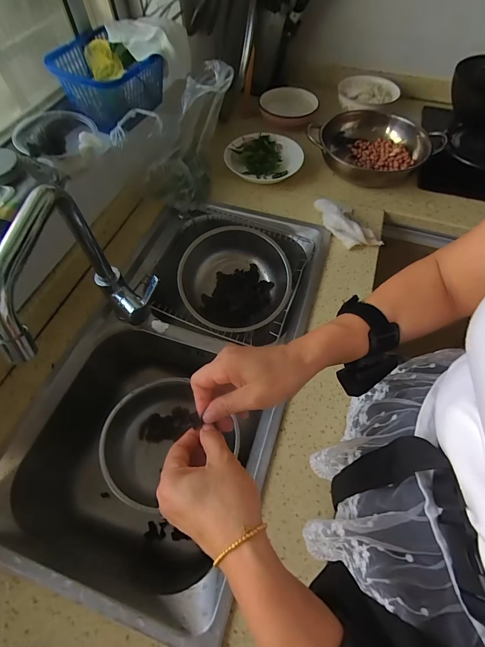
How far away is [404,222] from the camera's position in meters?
0.76

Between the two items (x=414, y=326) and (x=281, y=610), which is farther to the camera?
(x=414, y=326)

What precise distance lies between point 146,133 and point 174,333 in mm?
389

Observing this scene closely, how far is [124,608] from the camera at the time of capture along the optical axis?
37.4 cm

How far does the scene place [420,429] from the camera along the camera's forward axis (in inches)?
10.49

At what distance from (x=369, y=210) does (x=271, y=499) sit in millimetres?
659

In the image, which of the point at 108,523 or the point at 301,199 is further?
the point at 301,199

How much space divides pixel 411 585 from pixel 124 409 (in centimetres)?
45.6

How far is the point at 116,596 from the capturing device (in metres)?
0.39

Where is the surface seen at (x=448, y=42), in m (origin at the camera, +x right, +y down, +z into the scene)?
(0.792, -1.082, 1.197)

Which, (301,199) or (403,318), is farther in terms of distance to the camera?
(301,199)

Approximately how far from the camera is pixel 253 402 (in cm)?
27.7

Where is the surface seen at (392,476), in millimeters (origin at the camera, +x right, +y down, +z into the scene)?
(127, 130, 264)

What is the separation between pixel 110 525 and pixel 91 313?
1.281ft

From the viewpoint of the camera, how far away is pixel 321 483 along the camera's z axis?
1.458 feet

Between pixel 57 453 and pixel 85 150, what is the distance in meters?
0.56

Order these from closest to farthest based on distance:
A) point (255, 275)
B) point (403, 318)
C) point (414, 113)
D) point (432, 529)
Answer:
point (432, 529)
point (403, 318)
point (255, 275)
point (414, 113)

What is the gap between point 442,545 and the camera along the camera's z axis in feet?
0.75

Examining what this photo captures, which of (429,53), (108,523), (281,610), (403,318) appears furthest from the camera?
(429,53)

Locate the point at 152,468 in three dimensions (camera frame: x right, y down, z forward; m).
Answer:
(-0.163, 0.261, 0.560)

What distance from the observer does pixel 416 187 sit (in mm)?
775

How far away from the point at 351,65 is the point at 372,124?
0.47 metres

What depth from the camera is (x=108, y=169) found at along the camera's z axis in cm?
62.7
